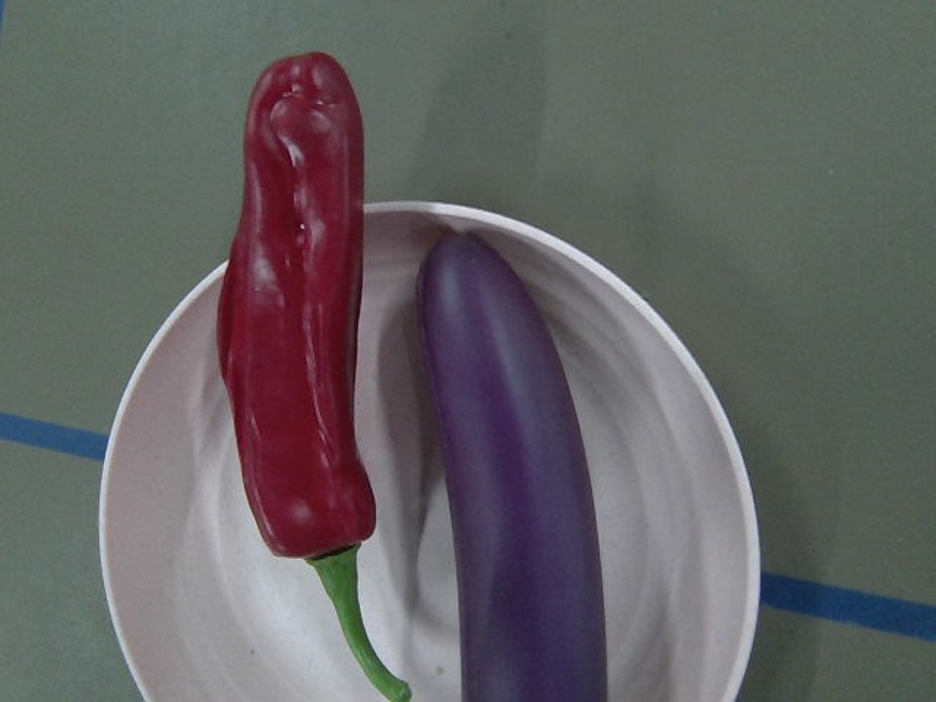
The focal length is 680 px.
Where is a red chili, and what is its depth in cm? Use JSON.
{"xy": [290, 291], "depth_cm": 17.5}
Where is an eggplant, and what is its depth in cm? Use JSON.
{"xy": [518, 483], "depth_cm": 17.4}
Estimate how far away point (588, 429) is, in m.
0.20
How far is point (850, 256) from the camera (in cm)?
19.2
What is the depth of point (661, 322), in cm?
17.8
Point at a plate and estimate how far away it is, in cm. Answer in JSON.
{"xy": [223, 620], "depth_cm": 23.3}
